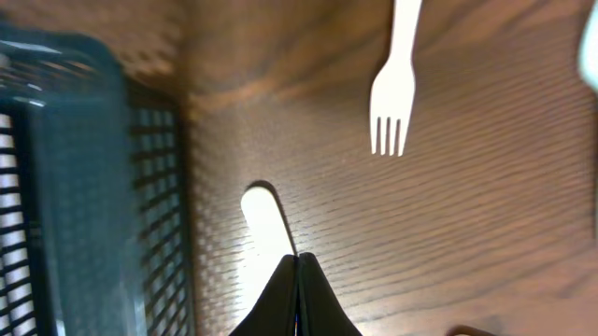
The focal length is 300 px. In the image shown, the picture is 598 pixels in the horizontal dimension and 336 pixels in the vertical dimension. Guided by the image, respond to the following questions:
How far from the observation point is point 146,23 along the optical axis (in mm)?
192

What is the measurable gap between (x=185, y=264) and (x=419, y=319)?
16.6cm

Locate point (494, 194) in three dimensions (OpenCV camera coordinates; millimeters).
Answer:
(129, 18, 195)

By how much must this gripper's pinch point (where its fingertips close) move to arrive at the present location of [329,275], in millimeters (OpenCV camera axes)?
(23, 40, 114)

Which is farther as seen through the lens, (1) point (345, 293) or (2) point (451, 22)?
(1) point (345, 293)

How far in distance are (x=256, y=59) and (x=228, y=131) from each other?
0.049 metres

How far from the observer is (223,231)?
20.8 cm

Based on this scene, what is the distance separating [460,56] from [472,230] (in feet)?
0.367

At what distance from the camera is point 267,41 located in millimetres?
190

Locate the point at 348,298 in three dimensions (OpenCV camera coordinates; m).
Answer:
(0.036, 0.091, 0.210)

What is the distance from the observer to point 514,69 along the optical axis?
18.5 cm

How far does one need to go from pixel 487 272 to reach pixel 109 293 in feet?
0.862

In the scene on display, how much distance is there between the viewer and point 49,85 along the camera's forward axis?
0.193 m

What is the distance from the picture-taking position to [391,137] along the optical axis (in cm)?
19.4

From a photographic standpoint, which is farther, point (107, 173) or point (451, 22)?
point (107, 173)

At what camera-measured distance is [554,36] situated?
0.181 metres

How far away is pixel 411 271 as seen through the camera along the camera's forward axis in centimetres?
20.5

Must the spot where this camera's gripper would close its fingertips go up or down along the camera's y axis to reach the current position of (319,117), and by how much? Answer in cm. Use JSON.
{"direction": "up", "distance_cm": 6.7}

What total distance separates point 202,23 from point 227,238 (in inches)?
5.56

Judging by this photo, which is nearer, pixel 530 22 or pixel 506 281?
pixel 530 22

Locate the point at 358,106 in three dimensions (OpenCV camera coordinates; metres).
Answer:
(0.039, -0.038, 0.192)

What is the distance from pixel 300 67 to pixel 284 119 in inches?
1.32

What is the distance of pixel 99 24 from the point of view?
0.193m

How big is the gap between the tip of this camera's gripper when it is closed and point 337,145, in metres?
0.116

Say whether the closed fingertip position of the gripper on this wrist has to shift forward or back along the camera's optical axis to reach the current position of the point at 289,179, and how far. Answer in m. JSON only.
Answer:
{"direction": "forward", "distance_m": 0.106}
